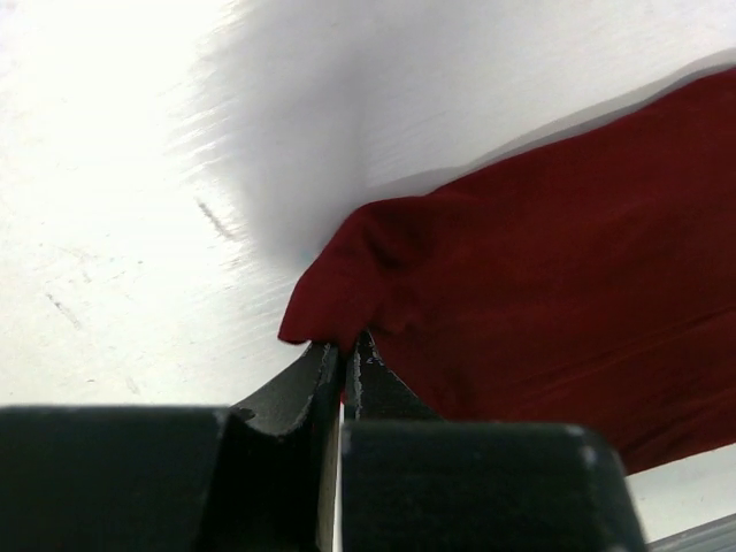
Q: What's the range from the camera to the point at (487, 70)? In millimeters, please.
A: 134 millimeters.
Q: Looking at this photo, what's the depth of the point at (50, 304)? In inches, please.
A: 6.1 inches.
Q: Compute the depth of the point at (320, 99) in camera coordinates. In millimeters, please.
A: 131 millimeters.
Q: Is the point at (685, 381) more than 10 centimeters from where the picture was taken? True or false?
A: True.
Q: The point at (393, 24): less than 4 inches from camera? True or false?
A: False.
